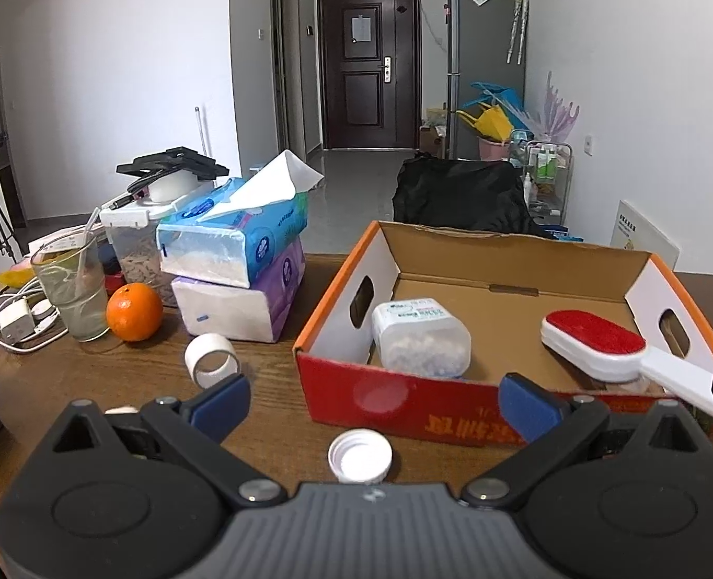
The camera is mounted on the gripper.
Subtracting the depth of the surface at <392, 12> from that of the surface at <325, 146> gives 90 cm.
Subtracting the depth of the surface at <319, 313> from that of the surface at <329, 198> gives 272 cm.
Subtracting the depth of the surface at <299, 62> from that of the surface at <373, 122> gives 85 cm.
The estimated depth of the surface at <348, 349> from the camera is 31 cm.
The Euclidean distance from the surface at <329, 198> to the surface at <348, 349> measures 281 cm.
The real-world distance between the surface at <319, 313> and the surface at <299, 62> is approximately 393 cm.
